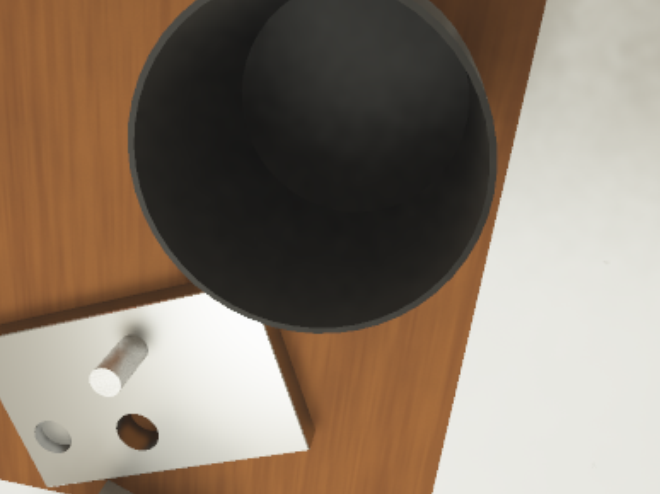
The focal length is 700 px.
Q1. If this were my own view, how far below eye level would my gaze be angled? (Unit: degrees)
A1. 66°.

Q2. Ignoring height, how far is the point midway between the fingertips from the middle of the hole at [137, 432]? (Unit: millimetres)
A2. 138 mm.

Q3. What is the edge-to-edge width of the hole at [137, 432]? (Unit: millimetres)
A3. 19 mm.

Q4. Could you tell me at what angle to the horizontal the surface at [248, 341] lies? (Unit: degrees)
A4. 0°.

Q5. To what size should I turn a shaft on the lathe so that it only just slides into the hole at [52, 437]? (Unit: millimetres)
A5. 17 mm.

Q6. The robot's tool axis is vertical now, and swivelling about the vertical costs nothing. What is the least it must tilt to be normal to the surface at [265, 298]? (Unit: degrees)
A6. 90°.

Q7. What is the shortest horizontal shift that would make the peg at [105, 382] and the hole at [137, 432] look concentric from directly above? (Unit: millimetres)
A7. 41 mm.

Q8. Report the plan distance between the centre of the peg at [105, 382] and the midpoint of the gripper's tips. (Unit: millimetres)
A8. 117 mm.

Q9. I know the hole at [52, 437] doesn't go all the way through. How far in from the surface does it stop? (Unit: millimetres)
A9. 6 mm.

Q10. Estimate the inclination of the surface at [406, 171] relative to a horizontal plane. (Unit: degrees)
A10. 0°.

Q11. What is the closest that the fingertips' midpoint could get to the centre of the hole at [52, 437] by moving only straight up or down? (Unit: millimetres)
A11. 176 mm.

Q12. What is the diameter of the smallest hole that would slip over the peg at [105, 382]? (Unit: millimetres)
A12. 12 mm.

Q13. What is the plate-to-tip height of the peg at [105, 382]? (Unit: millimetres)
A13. 25 mm.

